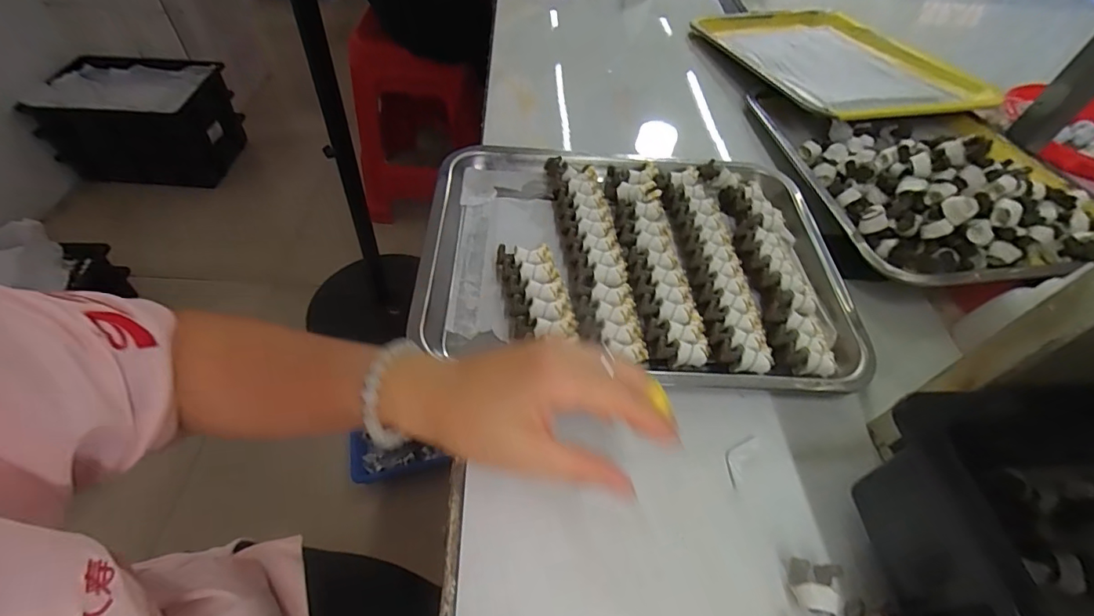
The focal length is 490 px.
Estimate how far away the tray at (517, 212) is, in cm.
41.8
